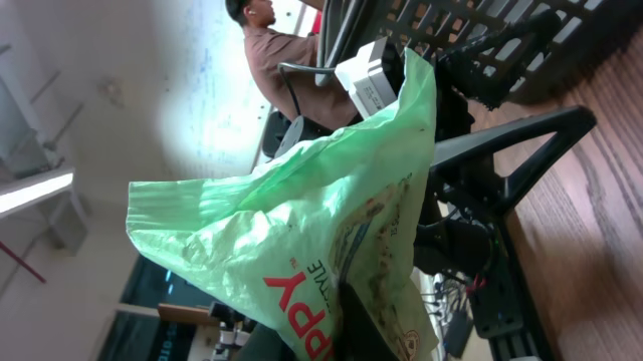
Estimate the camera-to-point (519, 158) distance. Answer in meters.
0.414 m
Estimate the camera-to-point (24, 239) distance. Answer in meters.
2.555 m
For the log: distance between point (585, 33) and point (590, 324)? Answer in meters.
0.292 m
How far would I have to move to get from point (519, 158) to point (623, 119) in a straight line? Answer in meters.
0.113 m
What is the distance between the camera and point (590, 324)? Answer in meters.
0.295 m
